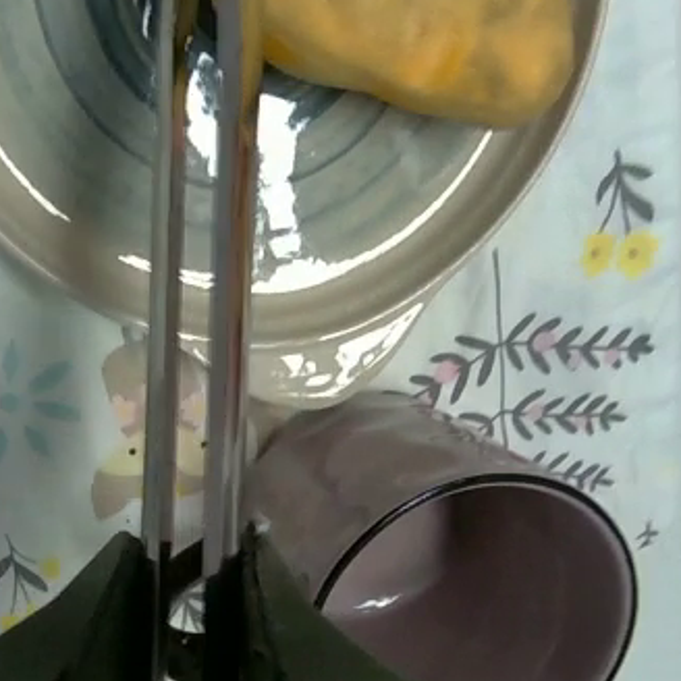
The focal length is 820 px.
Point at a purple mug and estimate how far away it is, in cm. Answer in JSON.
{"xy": [482, 576], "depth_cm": 26.4}
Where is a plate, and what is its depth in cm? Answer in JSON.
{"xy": [15, 55], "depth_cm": 20.4}
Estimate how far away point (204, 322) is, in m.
0.23
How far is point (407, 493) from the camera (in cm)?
18.4
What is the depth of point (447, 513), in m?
0.28
